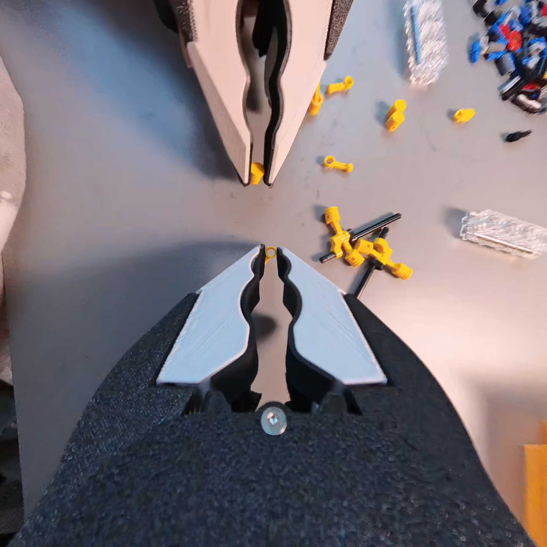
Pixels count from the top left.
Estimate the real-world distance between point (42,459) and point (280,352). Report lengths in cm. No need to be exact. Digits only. 15
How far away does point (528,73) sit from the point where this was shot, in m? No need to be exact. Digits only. 0.20
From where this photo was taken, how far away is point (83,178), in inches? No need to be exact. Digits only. 6
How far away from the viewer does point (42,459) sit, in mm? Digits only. 129
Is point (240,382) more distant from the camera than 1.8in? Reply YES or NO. YES
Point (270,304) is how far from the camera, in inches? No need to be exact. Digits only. 6
